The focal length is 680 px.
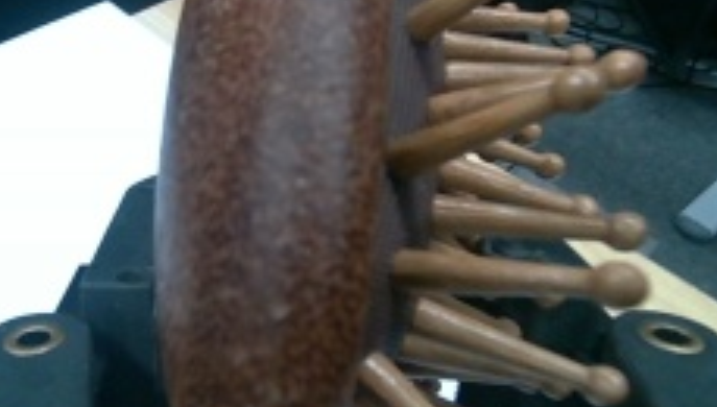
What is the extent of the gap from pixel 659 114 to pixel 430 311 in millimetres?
1697

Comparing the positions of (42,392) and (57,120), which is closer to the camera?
(42,392)

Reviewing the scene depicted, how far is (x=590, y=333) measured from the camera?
0.08 meters

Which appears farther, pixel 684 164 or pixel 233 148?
pixel 684 164

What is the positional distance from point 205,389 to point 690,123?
1.73 meters

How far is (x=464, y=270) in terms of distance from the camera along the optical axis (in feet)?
0.23

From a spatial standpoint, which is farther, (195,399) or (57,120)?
(57,120)

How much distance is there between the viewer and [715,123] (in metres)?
1.62

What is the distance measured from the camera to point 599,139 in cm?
155.3

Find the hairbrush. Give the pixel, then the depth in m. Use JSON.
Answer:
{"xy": [283, 180], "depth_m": 0.057}

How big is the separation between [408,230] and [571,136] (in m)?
1.55

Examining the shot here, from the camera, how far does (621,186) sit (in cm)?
145.9

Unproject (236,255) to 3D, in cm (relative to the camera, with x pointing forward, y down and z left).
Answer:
(5.8, 0.4, 1.1)

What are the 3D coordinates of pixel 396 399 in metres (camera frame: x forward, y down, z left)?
(0.071, 0.020, -0.004)

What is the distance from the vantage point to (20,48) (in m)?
0.51

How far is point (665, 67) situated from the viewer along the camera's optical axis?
165.6cm

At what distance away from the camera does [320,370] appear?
2.32 inches

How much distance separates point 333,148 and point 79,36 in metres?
0.54
